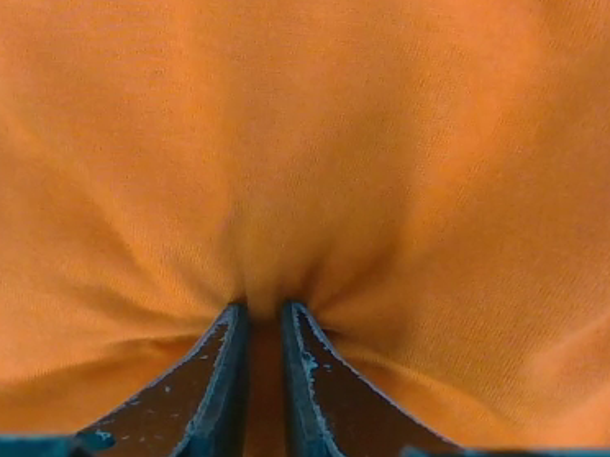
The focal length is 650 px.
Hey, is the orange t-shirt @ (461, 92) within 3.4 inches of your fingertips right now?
yes
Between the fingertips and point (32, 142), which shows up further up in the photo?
point (32, 142)
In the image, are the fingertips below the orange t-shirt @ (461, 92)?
yes
